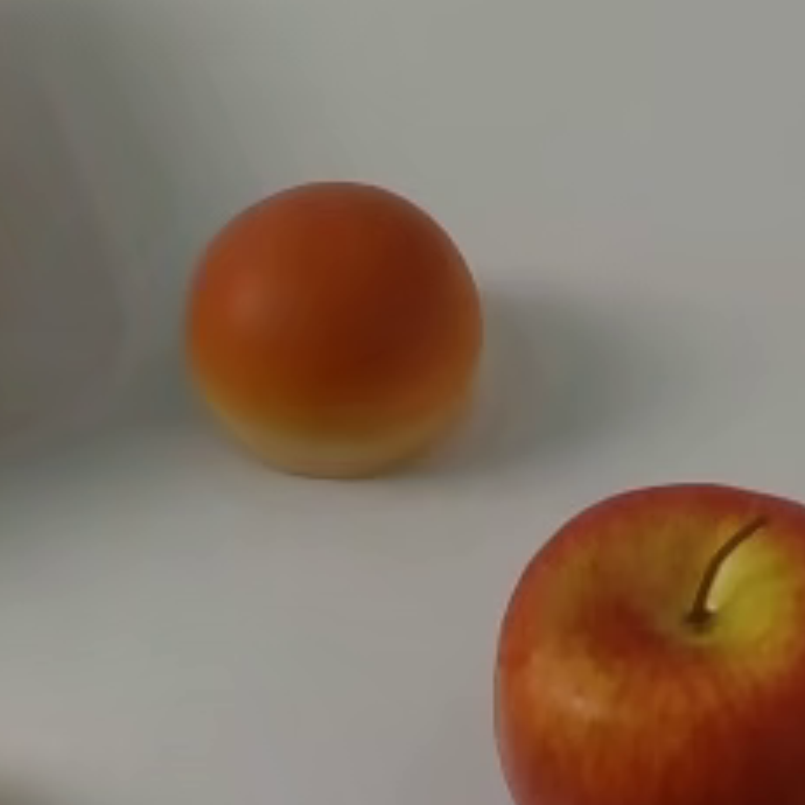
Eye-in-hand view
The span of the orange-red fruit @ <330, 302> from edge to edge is 2.5 in.
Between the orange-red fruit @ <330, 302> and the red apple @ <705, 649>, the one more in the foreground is the red apple.
